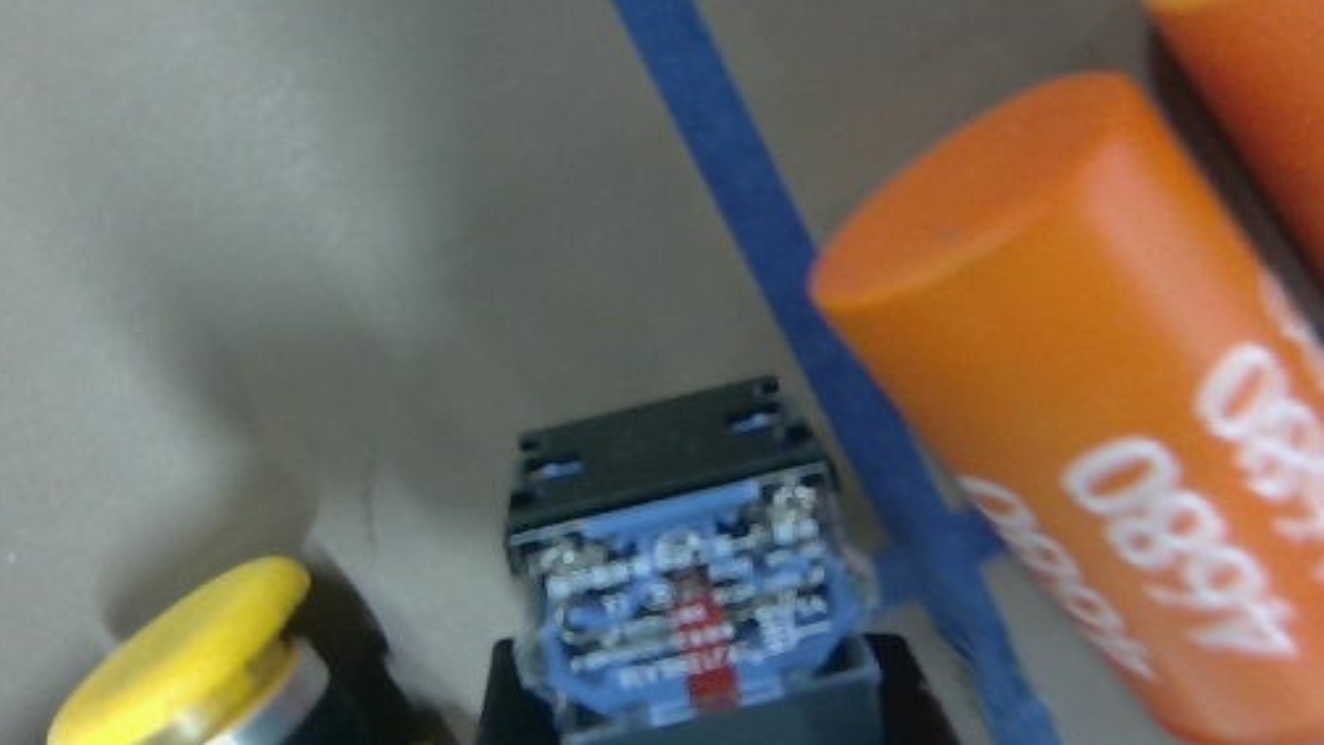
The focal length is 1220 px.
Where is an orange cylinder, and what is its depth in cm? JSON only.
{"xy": [1054, 296], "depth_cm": 13.4}
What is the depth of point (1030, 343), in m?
0.136
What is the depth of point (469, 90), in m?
0.170
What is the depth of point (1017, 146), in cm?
15.0
